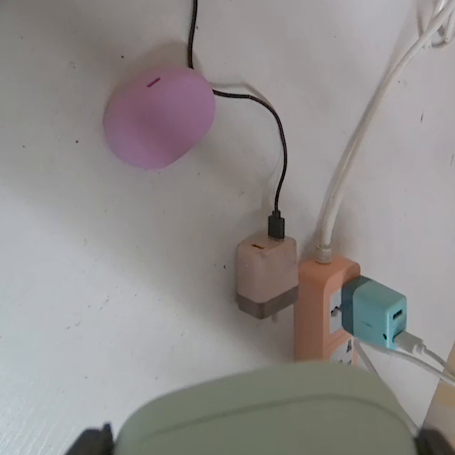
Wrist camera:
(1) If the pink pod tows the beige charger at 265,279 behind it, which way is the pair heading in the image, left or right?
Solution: left
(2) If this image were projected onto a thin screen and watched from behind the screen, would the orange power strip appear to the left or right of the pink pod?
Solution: left
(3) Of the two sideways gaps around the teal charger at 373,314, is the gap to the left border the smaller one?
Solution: no
